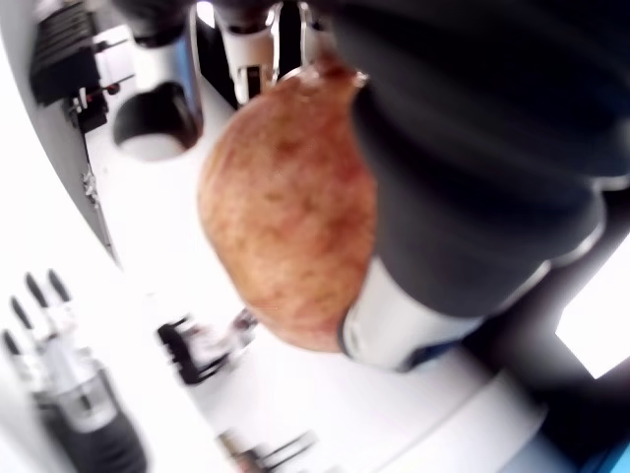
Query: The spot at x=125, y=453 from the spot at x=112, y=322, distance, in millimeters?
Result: 556 millimeters
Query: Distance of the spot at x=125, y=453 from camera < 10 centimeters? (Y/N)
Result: N
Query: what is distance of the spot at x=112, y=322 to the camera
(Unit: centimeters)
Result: 64.1 centimeters
